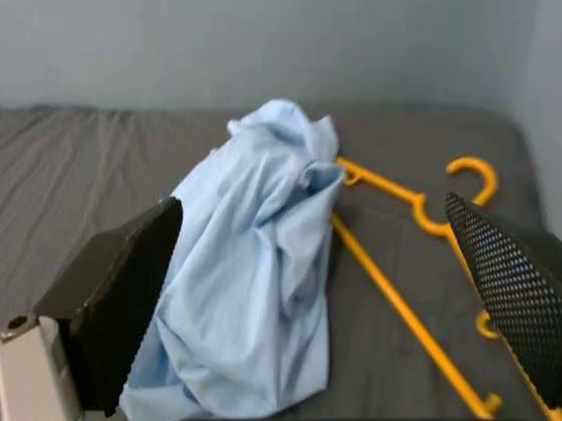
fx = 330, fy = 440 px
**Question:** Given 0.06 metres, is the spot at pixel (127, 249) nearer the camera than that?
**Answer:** No.

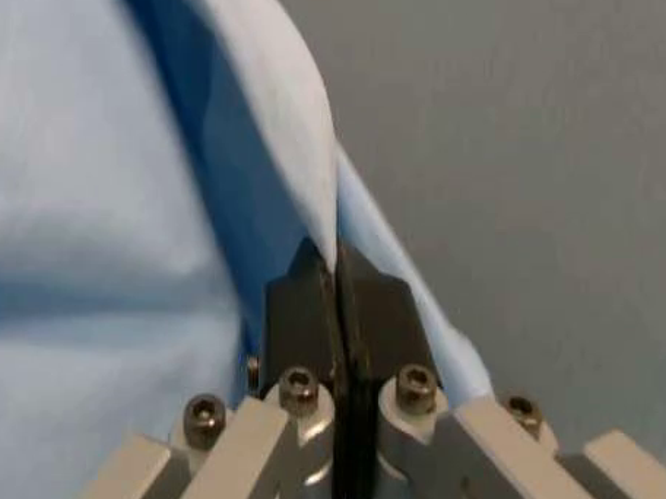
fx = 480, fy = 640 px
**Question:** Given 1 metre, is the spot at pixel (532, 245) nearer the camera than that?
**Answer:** Yes.

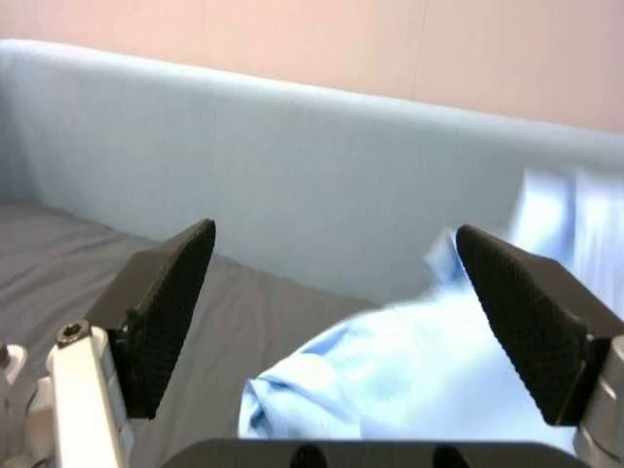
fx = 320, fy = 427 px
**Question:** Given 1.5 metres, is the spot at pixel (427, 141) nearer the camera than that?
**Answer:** Yes.

